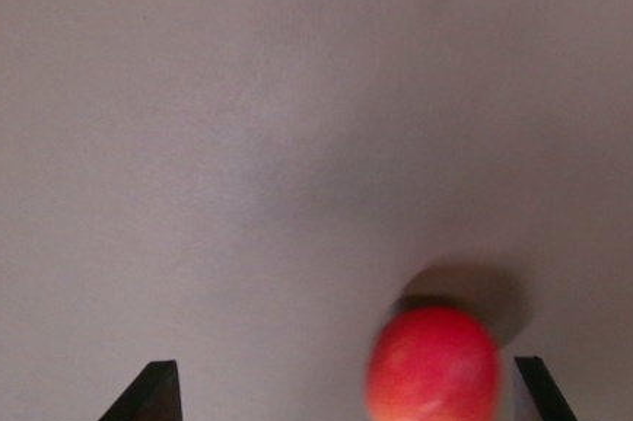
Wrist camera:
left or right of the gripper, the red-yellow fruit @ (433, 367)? Right
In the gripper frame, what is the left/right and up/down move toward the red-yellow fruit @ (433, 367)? 3.7 centimetres to the right; 5.9 centimetres down
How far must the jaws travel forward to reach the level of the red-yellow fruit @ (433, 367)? 11.7 centimetres
